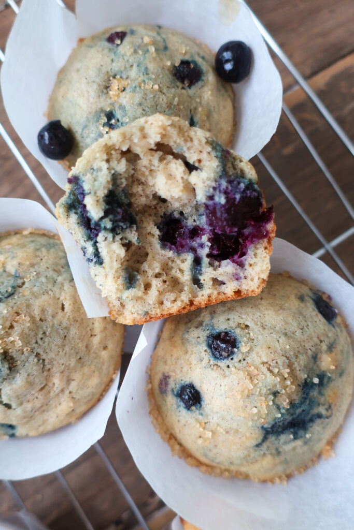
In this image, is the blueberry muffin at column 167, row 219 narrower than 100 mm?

Yep.

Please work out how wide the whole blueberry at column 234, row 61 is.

Around 12 mm.

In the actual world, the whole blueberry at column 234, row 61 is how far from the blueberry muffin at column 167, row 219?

Around 61 mm.

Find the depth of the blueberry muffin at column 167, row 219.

Around 168 mm.

